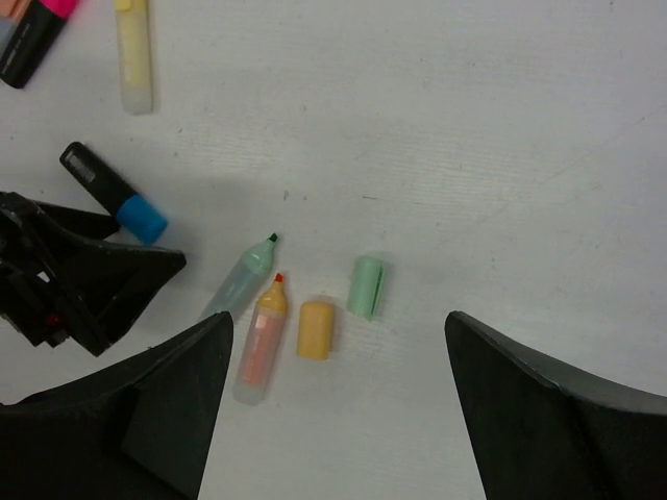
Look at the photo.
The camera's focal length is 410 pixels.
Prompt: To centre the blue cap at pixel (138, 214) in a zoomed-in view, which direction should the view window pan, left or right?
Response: left

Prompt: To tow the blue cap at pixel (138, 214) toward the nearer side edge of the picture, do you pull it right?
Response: no

